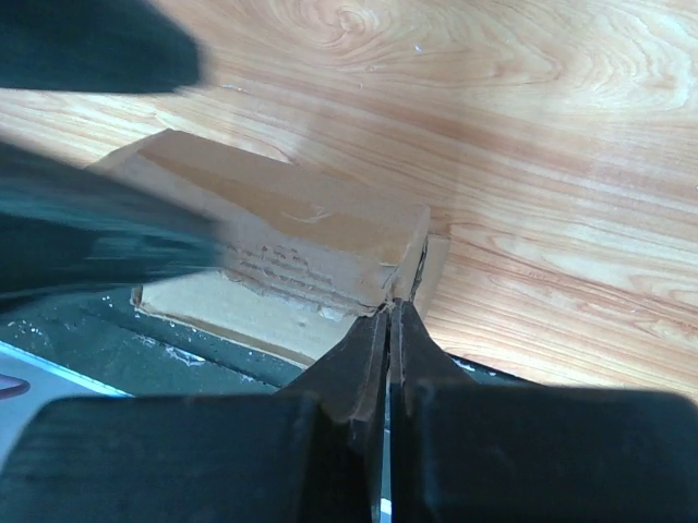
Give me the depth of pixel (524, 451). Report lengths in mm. 31 millimeters
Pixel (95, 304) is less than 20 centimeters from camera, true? no
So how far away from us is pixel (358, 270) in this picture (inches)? 5.3 inches
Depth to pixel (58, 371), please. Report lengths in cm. 38.8 centimeters
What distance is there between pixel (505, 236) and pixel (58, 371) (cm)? 35.8 centimeters
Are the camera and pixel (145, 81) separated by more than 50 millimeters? yes
